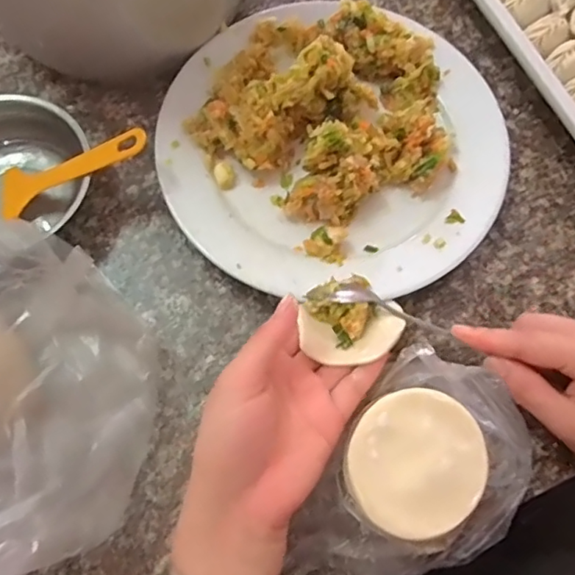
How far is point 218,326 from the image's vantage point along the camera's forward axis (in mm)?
378

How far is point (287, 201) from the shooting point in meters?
0.381

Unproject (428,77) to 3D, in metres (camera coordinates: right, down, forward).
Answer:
(0.106, -0.157, 0.415)

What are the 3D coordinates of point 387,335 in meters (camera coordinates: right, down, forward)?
(0.060, 0.029, 0.334)

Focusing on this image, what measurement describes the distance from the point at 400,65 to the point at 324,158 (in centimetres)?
11.0

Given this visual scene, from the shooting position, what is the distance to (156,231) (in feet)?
1.320

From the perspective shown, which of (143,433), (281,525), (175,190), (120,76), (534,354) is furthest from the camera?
(120,76)

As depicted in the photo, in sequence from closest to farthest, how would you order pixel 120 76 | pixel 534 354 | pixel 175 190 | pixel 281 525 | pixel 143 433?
pixel 281 525 → pixel 534 354 → pixel 143 433 → pixel 175 190 → pixel 120 76

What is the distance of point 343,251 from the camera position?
0.385 m

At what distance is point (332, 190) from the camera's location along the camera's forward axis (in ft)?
1.202

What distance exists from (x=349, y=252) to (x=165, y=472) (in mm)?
188

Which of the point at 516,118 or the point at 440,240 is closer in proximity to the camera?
the point at 440,240

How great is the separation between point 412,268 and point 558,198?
138 millimetres

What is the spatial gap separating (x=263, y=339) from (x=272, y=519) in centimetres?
8.9

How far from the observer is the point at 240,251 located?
1.223ft

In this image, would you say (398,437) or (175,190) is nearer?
(398,437)

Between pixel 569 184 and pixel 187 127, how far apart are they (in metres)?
0.287

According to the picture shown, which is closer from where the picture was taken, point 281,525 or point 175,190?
point 281,525

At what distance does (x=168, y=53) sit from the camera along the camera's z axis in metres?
0.421

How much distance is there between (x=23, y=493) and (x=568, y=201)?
40.5 centimetres

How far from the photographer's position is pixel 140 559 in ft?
1.086

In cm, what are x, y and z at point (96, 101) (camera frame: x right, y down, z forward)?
(-15.1, -14.6, 44.0)

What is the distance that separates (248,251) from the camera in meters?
0.375
